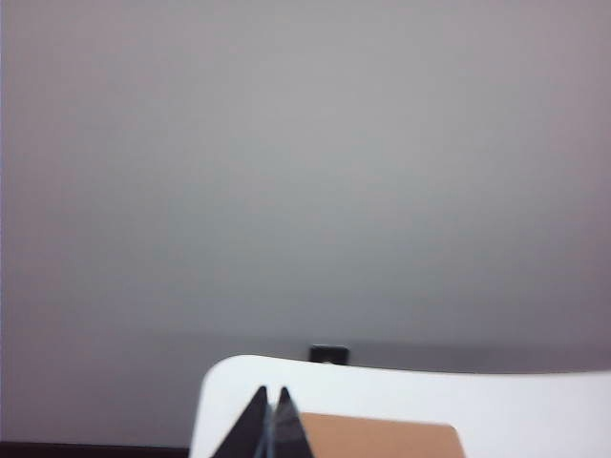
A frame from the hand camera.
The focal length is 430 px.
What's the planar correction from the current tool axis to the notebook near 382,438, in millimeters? 77mm to the right, 318mm down
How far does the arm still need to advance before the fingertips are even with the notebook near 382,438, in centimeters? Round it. 22cm
